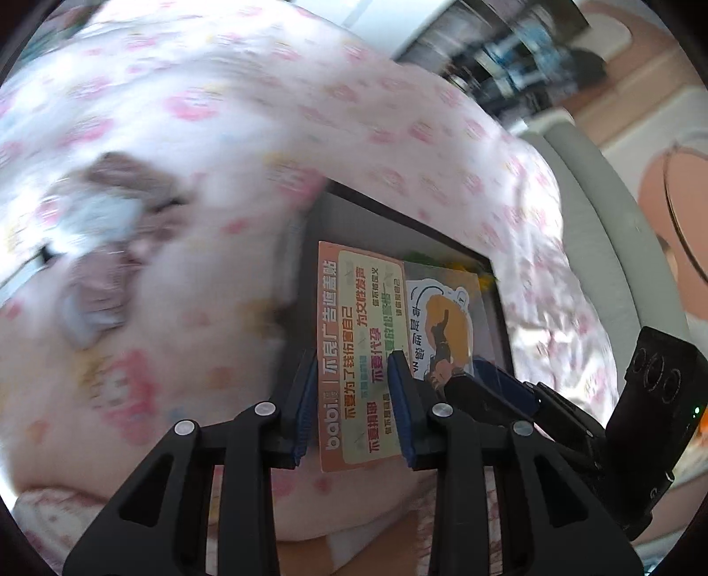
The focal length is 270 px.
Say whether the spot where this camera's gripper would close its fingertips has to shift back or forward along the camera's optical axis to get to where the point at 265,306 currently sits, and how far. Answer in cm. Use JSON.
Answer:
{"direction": "forward", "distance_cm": 13.8}

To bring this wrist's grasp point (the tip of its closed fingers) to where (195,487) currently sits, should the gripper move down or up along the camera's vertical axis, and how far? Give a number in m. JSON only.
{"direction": "down", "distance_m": 0.019}

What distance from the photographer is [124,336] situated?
0.17 meters

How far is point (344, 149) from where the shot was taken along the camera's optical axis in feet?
1.42

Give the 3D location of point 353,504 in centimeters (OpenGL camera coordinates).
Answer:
(0.2, -22.7, -22.1)

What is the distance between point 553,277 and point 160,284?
0.85 m

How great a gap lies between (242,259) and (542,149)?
1370 mm

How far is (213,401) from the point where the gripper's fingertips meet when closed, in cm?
15.4

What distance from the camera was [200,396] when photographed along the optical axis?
197 millimetres

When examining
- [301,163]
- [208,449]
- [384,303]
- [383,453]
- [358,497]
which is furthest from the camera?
[301,163]

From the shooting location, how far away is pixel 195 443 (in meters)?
0.06

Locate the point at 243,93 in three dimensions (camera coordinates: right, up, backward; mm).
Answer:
(-173, 312, -324)

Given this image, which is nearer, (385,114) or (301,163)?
(301,163)

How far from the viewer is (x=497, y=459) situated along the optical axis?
0.209 ft

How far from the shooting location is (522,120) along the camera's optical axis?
1.00 m

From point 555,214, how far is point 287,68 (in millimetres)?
963

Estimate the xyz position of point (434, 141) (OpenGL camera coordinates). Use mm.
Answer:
(228, 409, -647)

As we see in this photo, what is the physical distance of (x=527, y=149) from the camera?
2.392 ft

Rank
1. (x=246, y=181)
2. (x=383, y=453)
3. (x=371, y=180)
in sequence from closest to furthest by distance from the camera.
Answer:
(x=383, y=453), (x=246, y=181), (x=371, y=180)

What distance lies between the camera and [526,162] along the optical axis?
0.72 metres

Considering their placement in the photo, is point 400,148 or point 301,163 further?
point 400,148

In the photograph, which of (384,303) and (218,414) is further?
(218,414)

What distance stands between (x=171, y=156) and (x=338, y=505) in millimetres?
438

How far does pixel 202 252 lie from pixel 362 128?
44.6 centimetres

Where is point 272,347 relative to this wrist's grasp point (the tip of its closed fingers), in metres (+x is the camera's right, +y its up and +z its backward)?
(-0.078, -0.022, -0.123)

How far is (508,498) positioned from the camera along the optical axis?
4.9cm

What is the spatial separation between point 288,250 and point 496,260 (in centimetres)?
50.9
